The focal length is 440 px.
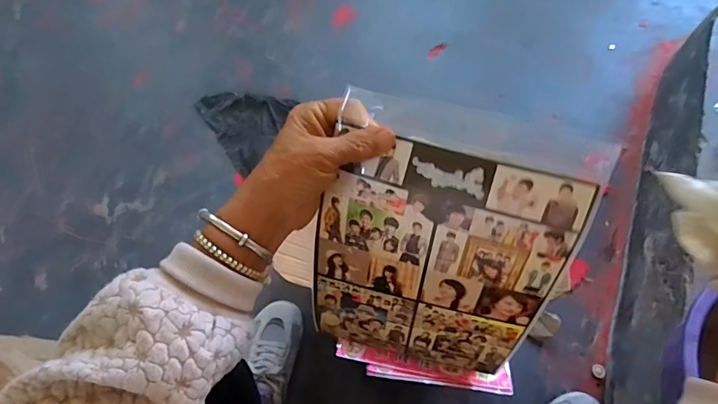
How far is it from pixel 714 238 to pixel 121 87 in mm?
1110

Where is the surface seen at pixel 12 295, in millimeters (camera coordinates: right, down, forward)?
(-640, 173, 809)

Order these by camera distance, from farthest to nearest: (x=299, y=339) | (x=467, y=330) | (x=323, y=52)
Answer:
(x=323, y=52) > (x=299, y=339) > (x=467, y=330)

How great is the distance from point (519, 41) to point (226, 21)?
28.48 inches

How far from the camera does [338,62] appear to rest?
3.271 feet

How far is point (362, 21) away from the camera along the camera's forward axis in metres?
1.06

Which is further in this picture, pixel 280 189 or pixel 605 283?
pixel 605 283

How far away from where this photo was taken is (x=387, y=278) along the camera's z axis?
35.9 centimetres

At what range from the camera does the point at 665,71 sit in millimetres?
951

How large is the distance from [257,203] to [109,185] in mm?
751

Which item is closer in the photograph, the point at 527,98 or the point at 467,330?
the point at 467,330

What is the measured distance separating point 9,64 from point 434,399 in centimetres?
117.7

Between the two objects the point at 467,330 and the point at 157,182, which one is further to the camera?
the point at 157,182

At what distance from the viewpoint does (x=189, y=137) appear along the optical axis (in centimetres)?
94.3

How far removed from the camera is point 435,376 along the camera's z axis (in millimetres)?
513

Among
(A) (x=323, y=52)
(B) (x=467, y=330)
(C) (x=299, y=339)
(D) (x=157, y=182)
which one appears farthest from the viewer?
(A) (x=323, y=52)

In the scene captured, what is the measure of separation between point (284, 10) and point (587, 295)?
916mm

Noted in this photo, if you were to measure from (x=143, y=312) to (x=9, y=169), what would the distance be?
931 mm

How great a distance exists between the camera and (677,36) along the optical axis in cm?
102.1

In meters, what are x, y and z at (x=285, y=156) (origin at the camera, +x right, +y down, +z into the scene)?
(-0.050, -0.031, 0.295)

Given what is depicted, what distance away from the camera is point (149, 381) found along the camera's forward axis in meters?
0.25

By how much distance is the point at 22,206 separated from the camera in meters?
0.90

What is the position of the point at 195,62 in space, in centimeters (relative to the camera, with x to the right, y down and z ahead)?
(-38.7, -33.1, 103.9)
